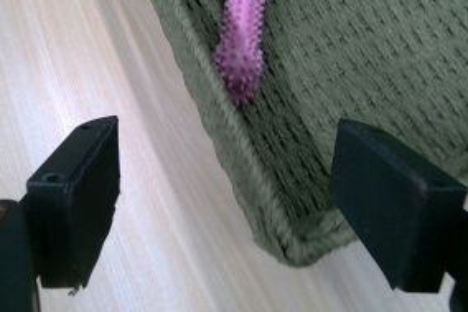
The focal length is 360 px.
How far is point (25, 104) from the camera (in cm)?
28.6
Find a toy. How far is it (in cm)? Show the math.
Pixel: (243, 15)
Edges: (224, 11), (262, 15)
Apparent size = √((262 − 224)² + (15 − 11)²) = 38 px
Real size ≈ 2.4 cm
Depth = focal length × real size ÷ apparent size = 360 × 2.4 ÷ 38 = 22.7 cm
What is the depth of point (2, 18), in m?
0.314
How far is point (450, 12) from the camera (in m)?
0.260
